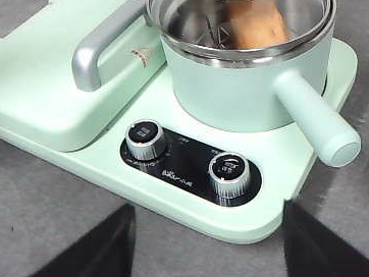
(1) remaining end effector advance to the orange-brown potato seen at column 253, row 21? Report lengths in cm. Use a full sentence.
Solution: Only counting the approach direction, the orange-brown potato seen at column 253, row 21 is forward of the fingertip plane by 29.1 cm.
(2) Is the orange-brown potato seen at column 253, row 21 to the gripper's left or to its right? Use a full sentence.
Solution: In the photo, the orange-brown potato seen at column 253, row 21 is found to the right of the gripper.
